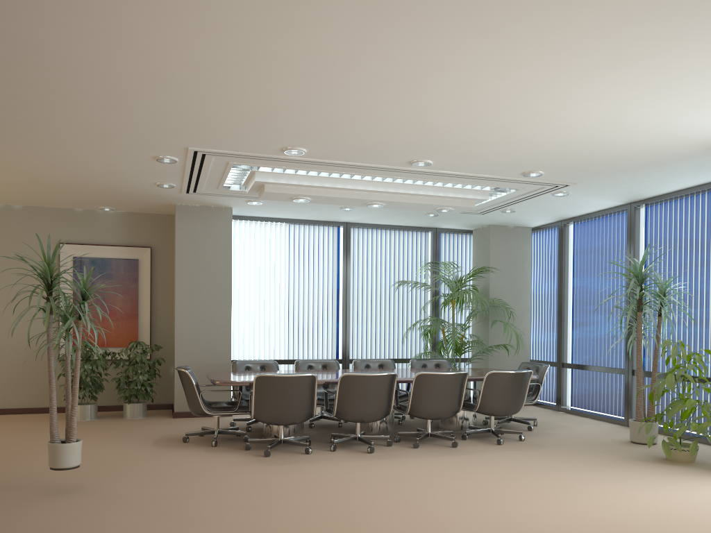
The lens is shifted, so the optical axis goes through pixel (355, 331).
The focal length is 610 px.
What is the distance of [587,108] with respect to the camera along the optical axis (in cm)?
472

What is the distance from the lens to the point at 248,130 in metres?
5.35

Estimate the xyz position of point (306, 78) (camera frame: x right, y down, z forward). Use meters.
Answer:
(-0.34, -1.74, 4.20)

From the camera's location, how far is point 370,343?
34.2ft

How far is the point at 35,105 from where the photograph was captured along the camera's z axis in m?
4.77

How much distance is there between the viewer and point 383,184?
7.26 m

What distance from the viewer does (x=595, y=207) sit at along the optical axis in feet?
28.4

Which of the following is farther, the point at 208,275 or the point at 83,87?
the point at 208,275

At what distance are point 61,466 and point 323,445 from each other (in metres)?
2.86

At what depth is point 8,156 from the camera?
626cm

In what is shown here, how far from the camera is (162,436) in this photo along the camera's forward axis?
7.32m

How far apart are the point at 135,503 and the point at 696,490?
14.8 feet

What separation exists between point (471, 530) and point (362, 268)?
6.77m

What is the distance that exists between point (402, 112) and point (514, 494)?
10.4 feet

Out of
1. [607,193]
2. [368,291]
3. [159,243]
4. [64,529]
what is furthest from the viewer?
[368,291]

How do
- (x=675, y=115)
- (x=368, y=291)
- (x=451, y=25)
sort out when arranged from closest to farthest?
(x=451, y=25) → (x=675, y=115) → (x=368, y=291)

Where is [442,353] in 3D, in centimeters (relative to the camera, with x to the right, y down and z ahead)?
(154, 39, 1080)

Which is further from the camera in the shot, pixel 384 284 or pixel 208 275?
pixel 384 284

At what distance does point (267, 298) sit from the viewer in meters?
9.85

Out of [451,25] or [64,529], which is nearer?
[451,25]

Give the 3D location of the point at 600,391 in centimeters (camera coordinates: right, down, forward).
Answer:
(363, 89, 906)

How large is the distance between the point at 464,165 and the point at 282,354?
473 centimetres

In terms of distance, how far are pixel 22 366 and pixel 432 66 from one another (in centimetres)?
764
